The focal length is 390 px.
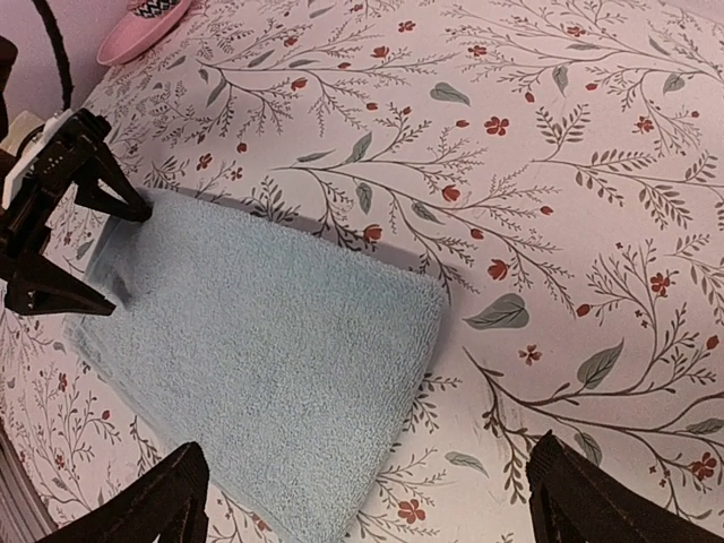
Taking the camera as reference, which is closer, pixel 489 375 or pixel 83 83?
pixel 489 375

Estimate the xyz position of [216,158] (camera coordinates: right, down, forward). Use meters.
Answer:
(-0.124, -0.092, 0.299)

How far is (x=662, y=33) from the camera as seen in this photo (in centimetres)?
21.8

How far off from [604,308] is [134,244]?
0.34 m

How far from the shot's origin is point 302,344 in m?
0.21

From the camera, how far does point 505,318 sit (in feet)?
0.63

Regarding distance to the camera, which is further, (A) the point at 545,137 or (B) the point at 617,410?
(A) the point at 545,137

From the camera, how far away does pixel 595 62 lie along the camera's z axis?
227 mm

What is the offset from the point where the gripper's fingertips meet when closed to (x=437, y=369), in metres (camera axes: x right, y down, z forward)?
(0.037, 0.000, 0.101)

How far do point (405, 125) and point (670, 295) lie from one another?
7.91 inches

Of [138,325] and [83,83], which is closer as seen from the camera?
[138,325]

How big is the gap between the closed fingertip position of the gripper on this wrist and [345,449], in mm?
101

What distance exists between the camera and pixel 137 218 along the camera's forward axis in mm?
289

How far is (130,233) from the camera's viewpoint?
290 millimetres

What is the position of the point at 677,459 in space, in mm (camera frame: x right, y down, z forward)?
(163, 99, 137)

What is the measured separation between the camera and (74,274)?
31.8cm

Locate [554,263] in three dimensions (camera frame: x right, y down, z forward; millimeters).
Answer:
(104, -3, 193)

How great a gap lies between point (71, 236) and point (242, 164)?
0.786ft

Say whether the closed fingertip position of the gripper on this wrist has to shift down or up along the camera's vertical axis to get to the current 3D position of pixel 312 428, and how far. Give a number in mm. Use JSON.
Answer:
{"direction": "down", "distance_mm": 33}

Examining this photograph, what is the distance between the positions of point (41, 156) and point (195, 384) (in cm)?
16.8

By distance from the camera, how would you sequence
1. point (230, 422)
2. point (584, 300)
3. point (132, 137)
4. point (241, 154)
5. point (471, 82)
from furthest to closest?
point (132, 137), point (241, 154), point (471, 82), point (230, 422), point (584, 300)

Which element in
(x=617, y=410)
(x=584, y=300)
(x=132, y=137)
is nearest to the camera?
(x=617, y=410)

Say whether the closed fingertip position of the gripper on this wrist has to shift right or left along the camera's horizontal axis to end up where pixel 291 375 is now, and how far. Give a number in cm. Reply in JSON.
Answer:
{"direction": "left", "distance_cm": 4.2}

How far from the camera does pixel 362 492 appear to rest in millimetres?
177

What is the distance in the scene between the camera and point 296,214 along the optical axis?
0.25 meters

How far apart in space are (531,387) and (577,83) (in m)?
0.21

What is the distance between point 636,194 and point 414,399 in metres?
0.18
